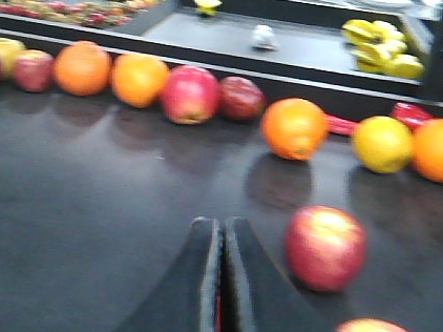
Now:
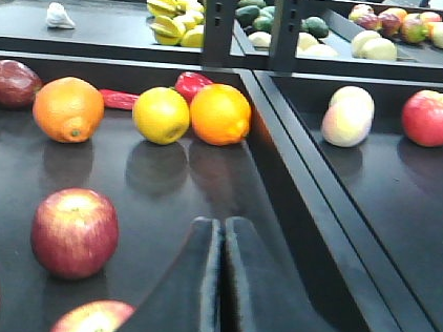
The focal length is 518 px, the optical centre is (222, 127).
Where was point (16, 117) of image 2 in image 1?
[239, 129]
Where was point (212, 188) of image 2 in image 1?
[438, 226]
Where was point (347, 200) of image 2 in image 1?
out of view
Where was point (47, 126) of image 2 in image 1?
[274, 142]
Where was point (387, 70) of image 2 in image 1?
out of view
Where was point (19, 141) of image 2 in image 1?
[245, 152]
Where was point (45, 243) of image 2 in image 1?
[301, 252]
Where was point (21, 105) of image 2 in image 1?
[245, 119]
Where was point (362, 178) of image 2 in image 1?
out of view
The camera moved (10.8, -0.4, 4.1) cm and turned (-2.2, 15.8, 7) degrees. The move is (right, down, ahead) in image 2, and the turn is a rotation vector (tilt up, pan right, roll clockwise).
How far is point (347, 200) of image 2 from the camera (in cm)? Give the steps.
Same point in image 1: out of view, so can't triangulate
Depth ≈ 56.0 cm
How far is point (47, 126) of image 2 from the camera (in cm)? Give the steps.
Same point in image 1: (274, 142)
Lens distortion: small
Corrected for the turn = (274, 142) rotated by (2.2, -15.8, -7) degrees = (131, 124)
Shift in x = 131 - 47 = 84 px
Pixels from centre = 131 - 222 = -91 px
Depth = (focal length × move right - pixels from centre × move ahead) / shift = (518 × 10.8 - (-91) × 4.1) / 84 = (5594.4 - (-373.1)) / 84 = 5967.5 / 84 = 71.0 cm
